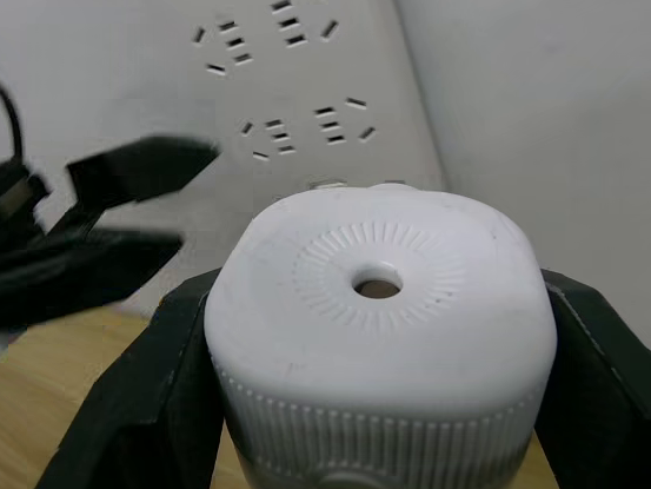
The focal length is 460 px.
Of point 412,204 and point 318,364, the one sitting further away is point 412,204.
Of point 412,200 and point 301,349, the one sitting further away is point 412,200.
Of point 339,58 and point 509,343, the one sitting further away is point 339,58.
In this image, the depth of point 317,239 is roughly eighty-eight millimetres.
